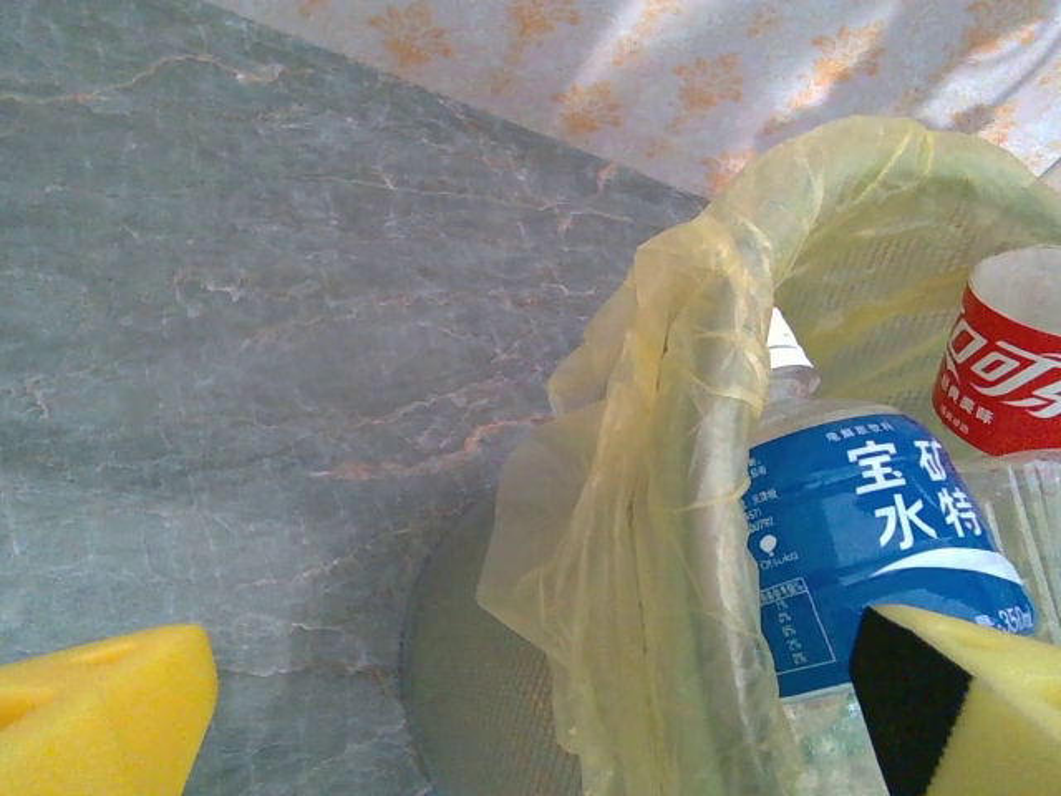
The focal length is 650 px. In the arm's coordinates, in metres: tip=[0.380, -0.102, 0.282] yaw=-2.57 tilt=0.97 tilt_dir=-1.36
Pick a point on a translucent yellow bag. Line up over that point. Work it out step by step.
Translucent yellow bag: at (859, 223)
Where the gripper would land: (282, 683)
Offset right in the image ~ 0.107 m
Offset up in the image ~ 0.117 m
Image right, in the arm's axes = (cos(yaw), sin(yaw)) = (cos(-2.57), sin(-2.57)) = (-0.841, -0.541)
Image up, in the arm's axes = (-sin(yaw), cos(yaw)) = (0.541, -0.841)
Move = offset right * image right + offset up * image up = 0.107 * (-0.841, -0.541) + 0.117 * (0.541, -0.841) = (-0.027, -0.156) m
Target = tip + move = (0.380, -0.102) + (-0.027, -0.156) = (0.353, -0.258) m
Distance to move = sqrt((-0.027)**2 + (-0.156)**2) = 0.158 m
Lined up already (within 0.02 m)? 0.158 >= 0.02, so no
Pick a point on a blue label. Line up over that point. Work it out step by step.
Blue label: at (864, 518)
Where the gripper would land: (282, 683)
Offset right in the image ~ 0.066 m
Offset up in the image ~ 0.024 m
Image right, in the arm's axes = (cos(yaw), sin(yaw)) = (cos(-2.57), sin(-2.57)) = (-0.841, -0.541)
Image up, in the arm's axes = (-sin(yaw), cos(yaw)) = (0.541, -0.841)
Move = offset right * image right + offset up * image up = 0.066 * (-0.841, -0.541) + 0.024 * (0.541, -0.841) = (-0.043, -0.056) m
Target = tip + move = (0.380, -0.102) + (-0.043, -0.056) = (0.337, -0.158) m
Distance to move = sqrt((-0.043)**2 + (-0.056)**2) = 0.071 m
Lined up already (within 0.02 m)? 0.071 >= 0.02, so no
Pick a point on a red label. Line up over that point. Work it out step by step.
Red label: at (997, 393)
Where the gripper would land: (282, 683)
Offset right in the image ~ 0.156 m
Offset up in the image ~ 0.073 m
Image right, in the arm's axes = (cos(yaw), sin(yaw)) = (cos(-2.57), sin(-2.57)) = (-0.841, -0.541)
Image up, in the arm's axes = (-sin(yaw), cos(yaw)) = (0.541, -0.841)
Move = offset right * image right + offset up * image up = 0.156 * (-0.841, -0.541) + 0.073 * (0.541, -0.841) = (-0.092, -0.146) m
Target = tip + move = (0.380, -0.102) + (-0.092, -0.146) = (0.288, -0.248) m
Distance to move = sqrt((-0.092)**2 + (-0.146)**2) = 0.173 m
Lined up already (within 0.02 m)? 0.173 >= 0.02, so no
